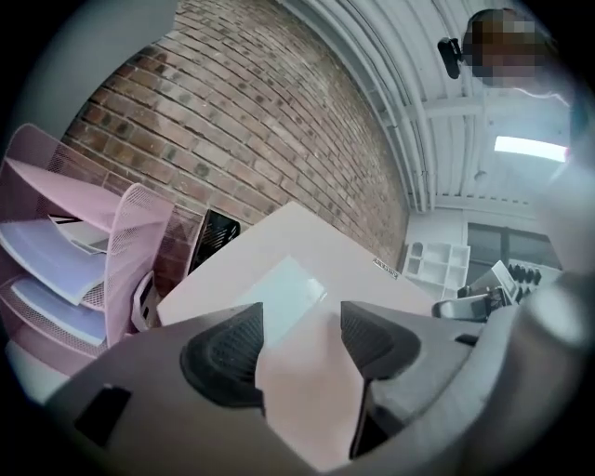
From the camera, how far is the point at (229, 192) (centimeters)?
40.0 cm
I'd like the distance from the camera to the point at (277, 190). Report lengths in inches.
20.0 in
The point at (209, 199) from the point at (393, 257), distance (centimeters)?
222.6 cm
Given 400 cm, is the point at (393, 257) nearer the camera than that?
yes
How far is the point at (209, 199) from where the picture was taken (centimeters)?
36.6 cm
